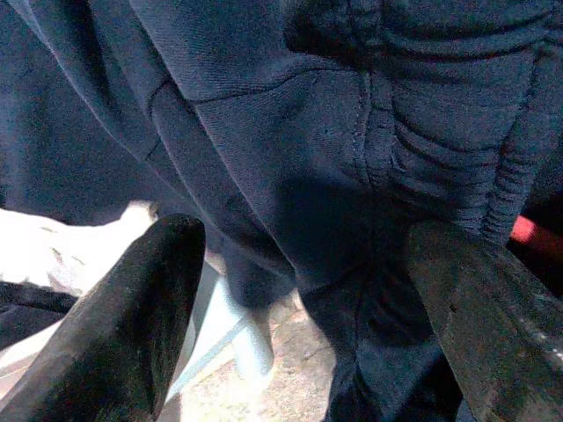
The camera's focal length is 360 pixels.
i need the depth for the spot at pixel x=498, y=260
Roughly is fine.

Around 3 in.

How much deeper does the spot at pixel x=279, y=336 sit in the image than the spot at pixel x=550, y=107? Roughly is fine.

Estimated 31 in.

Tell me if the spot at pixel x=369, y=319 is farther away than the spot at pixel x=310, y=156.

Yes

